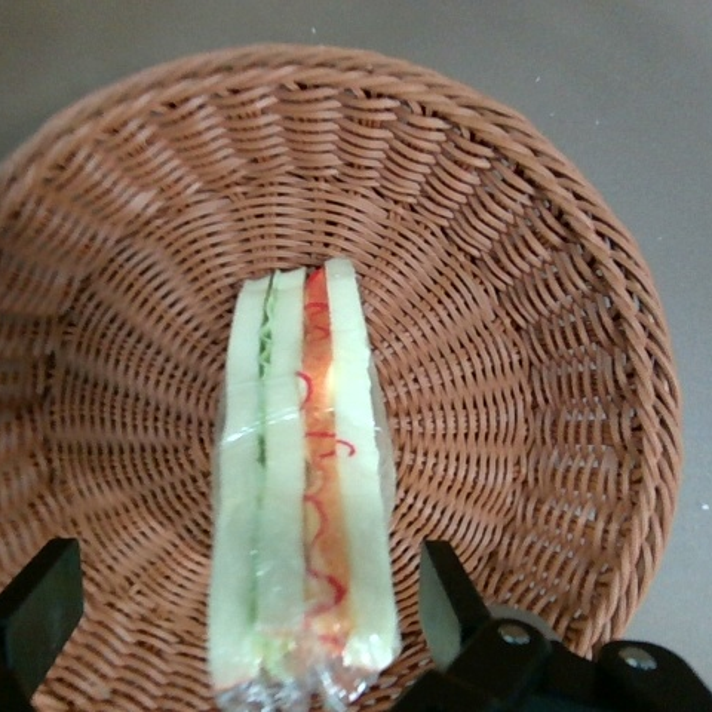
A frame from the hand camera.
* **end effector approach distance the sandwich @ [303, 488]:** 5 millimeters
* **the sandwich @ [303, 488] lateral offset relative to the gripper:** 14 millimeters right
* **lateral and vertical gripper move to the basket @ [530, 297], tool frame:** 109 millimeters right / 66 millimeters up
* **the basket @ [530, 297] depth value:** 237 millimeters
